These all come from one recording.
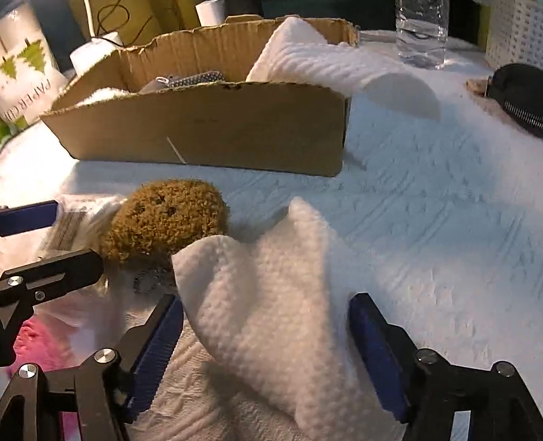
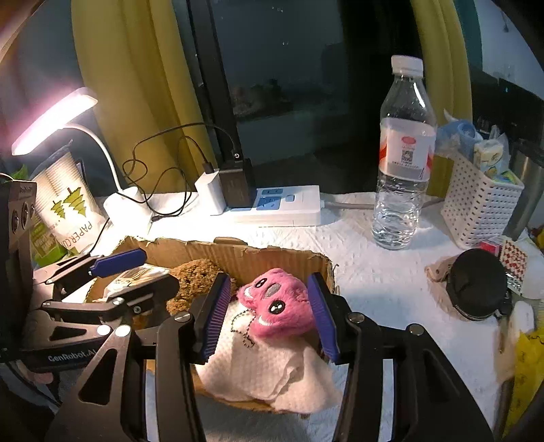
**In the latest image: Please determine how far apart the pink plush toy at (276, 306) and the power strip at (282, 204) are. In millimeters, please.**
192

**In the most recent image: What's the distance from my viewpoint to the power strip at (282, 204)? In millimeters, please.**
309

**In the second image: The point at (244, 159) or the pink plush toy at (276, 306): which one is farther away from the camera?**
point at (244, 159)

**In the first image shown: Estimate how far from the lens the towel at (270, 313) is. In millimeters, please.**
117

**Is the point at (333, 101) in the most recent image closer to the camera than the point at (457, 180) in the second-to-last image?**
nope

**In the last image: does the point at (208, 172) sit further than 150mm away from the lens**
yep

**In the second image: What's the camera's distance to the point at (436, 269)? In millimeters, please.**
189

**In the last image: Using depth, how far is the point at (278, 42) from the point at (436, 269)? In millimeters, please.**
712

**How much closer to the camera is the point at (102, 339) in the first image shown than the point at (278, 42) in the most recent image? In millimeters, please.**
348

